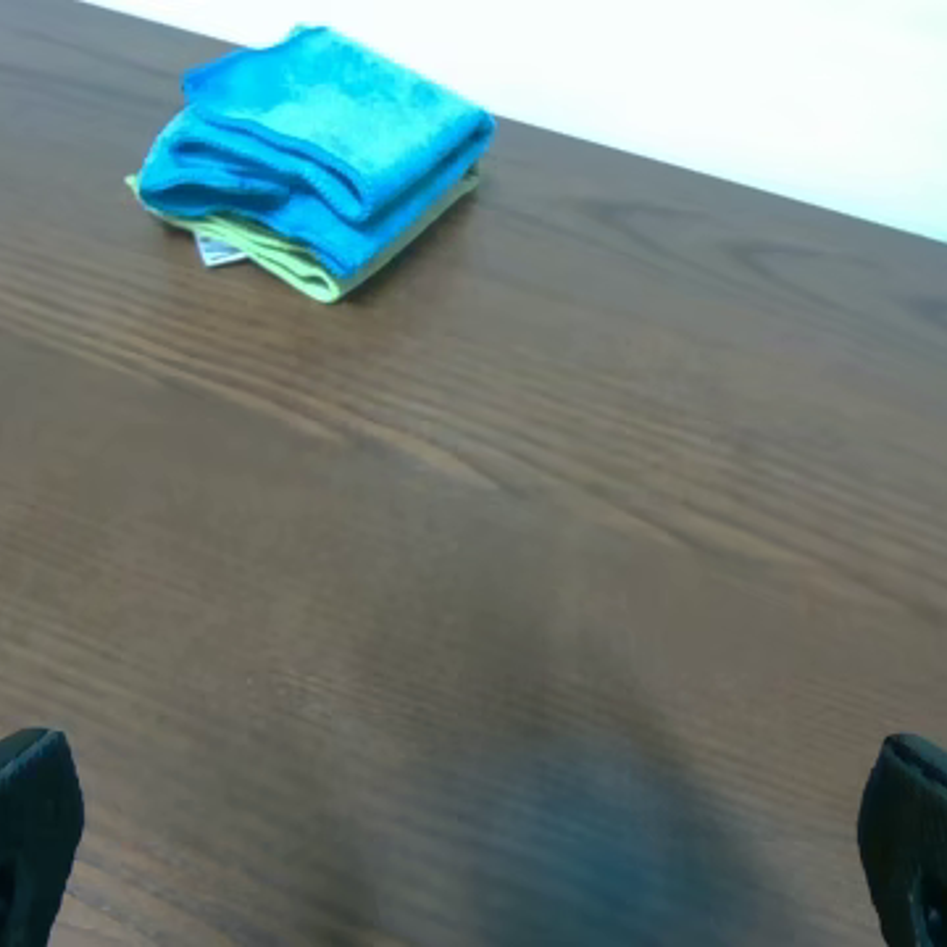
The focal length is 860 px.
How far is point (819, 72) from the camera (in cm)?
53.0
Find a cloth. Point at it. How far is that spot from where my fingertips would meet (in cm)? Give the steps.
Where the fingertips would meet: at (455, 777), depth ≈ 9.5 cm
Cloth: at (314, 148), depth ≈ 34.8 cm
Ahead = object depth − fingertip depth = 34.8 − 9.5 = 25.3 cm
Right of the fingertips ≈ -6.0 cm
Down from the fingertips ≈ -16.7 cm
Straight-line distance = √(ahead² + right² + down²) = √(25.3² + (-6.0)² + (-16.7)²) = 30.9 cm
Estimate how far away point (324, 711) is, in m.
0.247
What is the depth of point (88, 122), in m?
0.472
